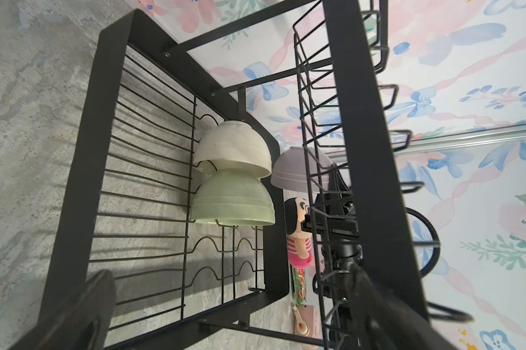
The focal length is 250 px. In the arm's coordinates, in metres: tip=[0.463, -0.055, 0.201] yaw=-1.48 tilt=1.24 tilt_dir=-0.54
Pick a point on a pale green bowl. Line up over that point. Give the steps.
Pale green bowl: at (230, 199)
Spot straight below the gripper: (18, 266)
Gap right in the picture ≈ 0.153 m
Gap up in the picture ≈ 0.061 m
Picture right, in the arm's axes = (cos(yaw), sin(yaw)) = (cos(-1.48), sin(-1.48)) = (0.091, -0.996)
Picture up, in the arm's axes = (-sin(yaw), cos(yaw)) = (0.996, 0.091)
Move = gap right × picture right + gap up × picture up = 0.153 × (0.091, -0.996) + 0.061 × (0.996, 0.091) = (0.075, -0.147) m
Goal = tip + move = (0.463, -0.055) + (0.075, -0.147) = (0.538, -0.202) m
Length of the move = √(0.075² + (-0.147)²) = 0.165 m
Lined up to begin with (within 0.02 m)? 0.165 ≥ 0.02, so no
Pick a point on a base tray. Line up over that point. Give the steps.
Base tray: at (78, 160)
Spot straight below the gripper: (18, 266)
Gap right in the picture ≈ 0.006 m
Gap up in the picture ≈ 0.072 m
Picture right, in the arm's axes = (cos(yaw), sin(yaw)) = (cos(-1.48), sin(-1.48)) = (0.091, -0.996)
Picture up, in the arm's axes = (-sin(yaw), cos(yaw)) = (0.996, 0.091)
Move = gap right × picture right + gap up × picture up = 0.006 × (0.091, -0.996) + 0.072 × (0.996, 0.091) = (0.072, 0.001) m
Goal = tip + move = (0.463, -0.055) + (0.072, 0.001) = (0.535, -0.054) m
Length of the move = √(0.072² + 0.001²) = 0.072 m
Lined up to begin with (within 0.02 m)? 0.072 ≥ 0.02, so no
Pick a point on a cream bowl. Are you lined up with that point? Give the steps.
Cream bowl: at (233, 144)
Spot straight below the gripper: (18, 266)
Gap right in the picture ≈ 0.154 m
Gap up in the picture ≈ 0.125 m
Picture right, in the arm's axes = (cos(yaw), sin(yaw)) = (cos(-1.48), sin(-1.48)) = (0.091, -0.996)
Picture up, in the arm's axes = (-sin(yaw), cos(yaw)) = (0.996, 0.091)
Move = gap right × picture right + gap up × picture up = 0.154 × (0.091, -0.996) + 0.125 × (0.996, 0.091) = (0.139, -0.142) m
Goal = tip + move = (0.463, -0.055) + (0.139, -0.142) = (0.602, -0.197) m
Length of the move = √(0.139² + (-0.142)²) = 0.199 m
Lined up (within 0.02 m)? 0.199 ≥ 0.02, so no
